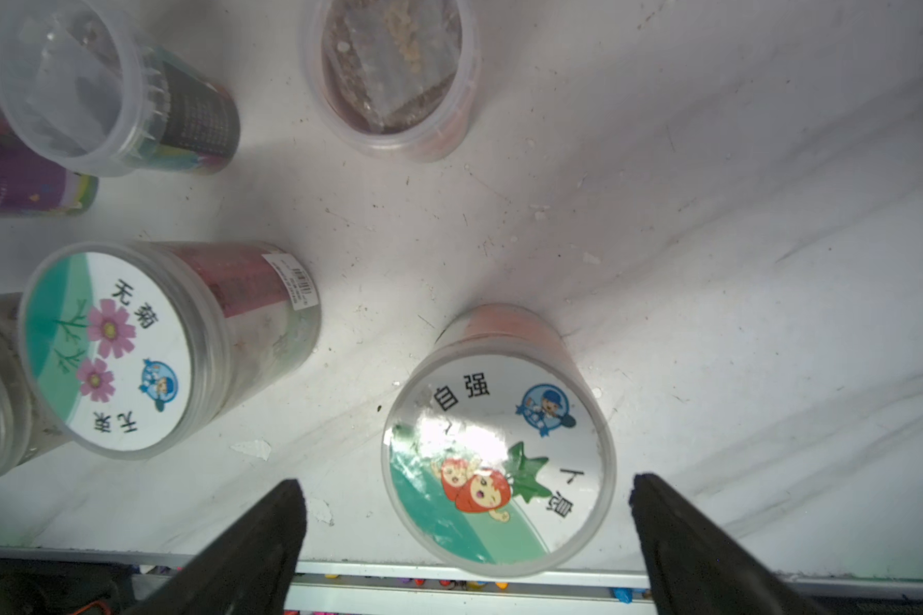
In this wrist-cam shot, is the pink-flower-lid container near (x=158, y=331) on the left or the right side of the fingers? left
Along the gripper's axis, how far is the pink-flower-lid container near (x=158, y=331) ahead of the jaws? ~4.9 centimeters
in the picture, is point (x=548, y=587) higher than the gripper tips no
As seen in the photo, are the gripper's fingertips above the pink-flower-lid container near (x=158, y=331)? no
